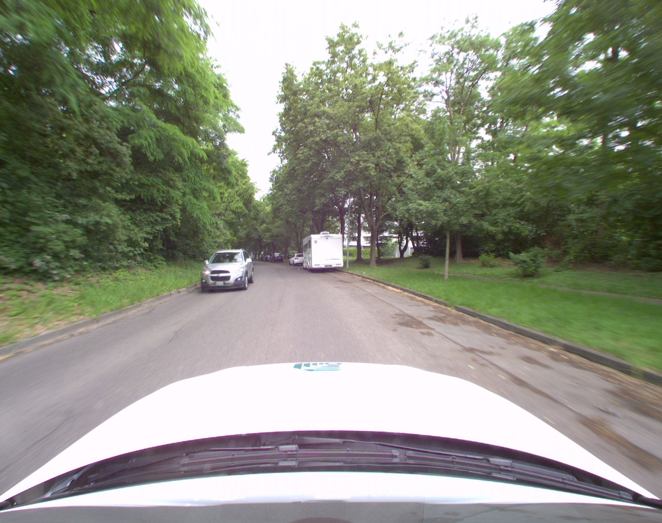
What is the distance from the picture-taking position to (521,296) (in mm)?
7759

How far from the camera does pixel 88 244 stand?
8.58 meters

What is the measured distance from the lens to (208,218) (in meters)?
15.3

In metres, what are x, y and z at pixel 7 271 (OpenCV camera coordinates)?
(-7.80, 0.25, 6.66)

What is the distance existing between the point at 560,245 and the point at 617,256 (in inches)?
99.6

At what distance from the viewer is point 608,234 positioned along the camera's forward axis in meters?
15.1

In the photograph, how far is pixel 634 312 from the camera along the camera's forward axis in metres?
6.16

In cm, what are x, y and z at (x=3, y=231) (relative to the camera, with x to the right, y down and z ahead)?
(-788, -70, 663)

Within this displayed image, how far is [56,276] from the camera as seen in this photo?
738 cm

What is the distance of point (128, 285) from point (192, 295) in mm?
2308

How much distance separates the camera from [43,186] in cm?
727

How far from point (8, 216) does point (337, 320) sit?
26.4 feet

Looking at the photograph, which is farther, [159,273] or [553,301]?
[159,273]

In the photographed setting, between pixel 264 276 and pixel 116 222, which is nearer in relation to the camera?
pixel 116 222

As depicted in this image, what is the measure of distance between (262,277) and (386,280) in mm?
8310

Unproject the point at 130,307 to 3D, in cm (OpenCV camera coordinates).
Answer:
(-548, 123, 779)

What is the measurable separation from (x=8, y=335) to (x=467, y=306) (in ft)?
29.7

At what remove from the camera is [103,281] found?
8.88 m

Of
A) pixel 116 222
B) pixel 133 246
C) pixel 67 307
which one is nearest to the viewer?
pixel 67 307

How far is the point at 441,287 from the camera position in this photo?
32.6 feet

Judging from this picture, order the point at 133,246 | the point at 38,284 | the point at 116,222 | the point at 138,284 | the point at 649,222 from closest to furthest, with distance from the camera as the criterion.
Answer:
the point at 38,284, the point at 116,222, the point at 138,284, the point at 133,246, the point at 649,222

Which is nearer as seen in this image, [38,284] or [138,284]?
[38,284]

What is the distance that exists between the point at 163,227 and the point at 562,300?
45.8 ft
